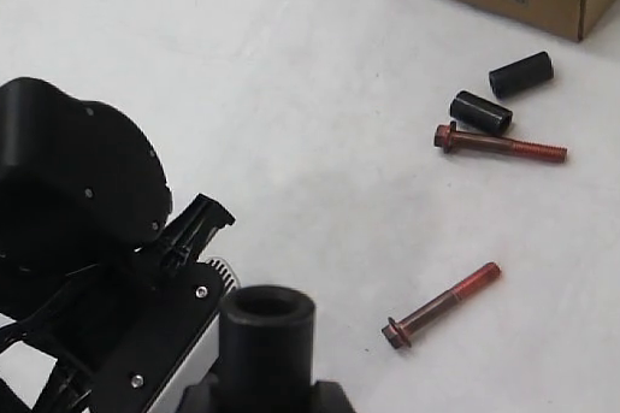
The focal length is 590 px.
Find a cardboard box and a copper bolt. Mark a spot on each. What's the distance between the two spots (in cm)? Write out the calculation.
Cardboard box: pixel (566, 7), depth ~ 35.3 cm
Copper bolt: pixel (397, 332), depth ~ 34.3 cm
Offset across the image ~ 21.6 cm
Depth offset = 35.3 - 34.3 = 1.0 cm
Distance = sqrt(offset across the image**2 + depth offset**2) = sqrt(21.6**2 + 1.0**2) = 21.6 cm
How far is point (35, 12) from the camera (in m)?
0.63
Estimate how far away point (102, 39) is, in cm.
56.7
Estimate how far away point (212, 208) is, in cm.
28.1
